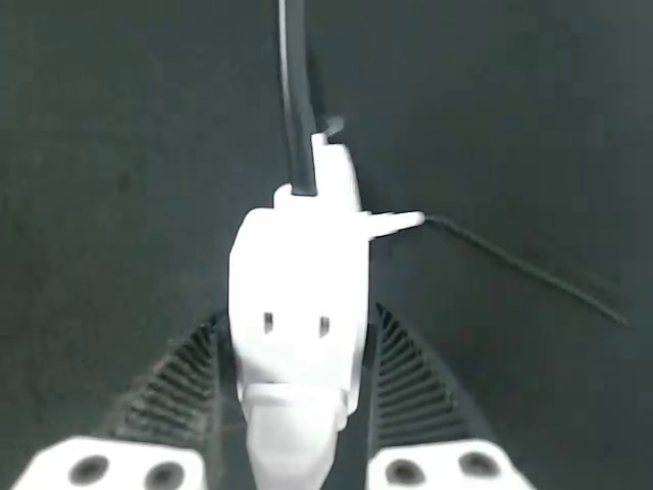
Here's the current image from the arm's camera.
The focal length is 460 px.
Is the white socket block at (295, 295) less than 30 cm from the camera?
yep
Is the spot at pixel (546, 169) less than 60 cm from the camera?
yep
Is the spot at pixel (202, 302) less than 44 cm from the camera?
yep
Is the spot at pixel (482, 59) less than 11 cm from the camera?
nope
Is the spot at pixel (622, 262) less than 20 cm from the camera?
nope
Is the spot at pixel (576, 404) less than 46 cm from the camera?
yep
